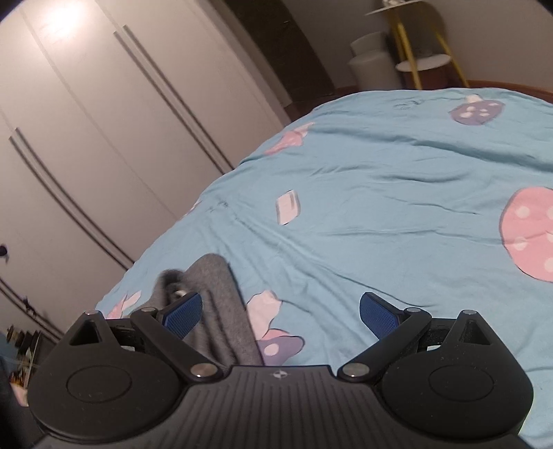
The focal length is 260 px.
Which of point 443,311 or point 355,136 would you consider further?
point 355,136

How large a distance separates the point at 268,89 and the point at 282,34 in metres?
1.527

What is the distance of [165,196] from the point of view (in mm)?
1438

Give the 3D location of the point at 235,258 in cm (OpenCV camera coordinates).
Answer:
(-7.6, 3.9, 42.2)

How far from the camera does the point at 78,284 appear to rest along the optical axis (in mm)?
1298

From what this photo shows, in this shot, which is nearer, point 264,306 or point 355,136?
point 264,306

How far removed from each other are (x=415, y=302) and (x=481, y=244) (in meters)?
0.088

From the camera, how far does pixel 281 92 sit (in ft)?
10.183

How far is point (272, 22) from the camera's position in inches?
86.67

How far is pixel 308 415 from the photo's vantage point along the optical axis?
0.043m

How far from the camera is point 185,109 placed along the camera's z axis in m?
1.308

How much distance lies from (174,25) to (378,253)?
5.369 ft

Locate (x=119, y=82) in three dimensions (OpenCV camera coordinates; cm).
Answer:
(-91.7, -85.8, 105.1)

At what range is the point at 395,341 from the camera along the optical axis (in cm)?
6.8

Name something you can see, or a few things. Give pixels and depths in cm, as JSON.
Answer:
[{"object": "bedspread", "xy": [397, 207], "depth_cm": 29.5}, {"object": "yellow-legged stool", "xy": [405, 48], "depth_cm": 111.0}, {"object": "pants", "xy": [221, 303], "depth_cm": 31.8}]

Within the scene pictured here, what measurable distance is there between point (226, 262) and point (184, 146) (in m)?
1.238

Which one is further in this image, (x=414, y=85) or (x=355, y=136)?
(x=414, y=85)

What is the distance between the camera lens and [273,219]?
0.430 metres
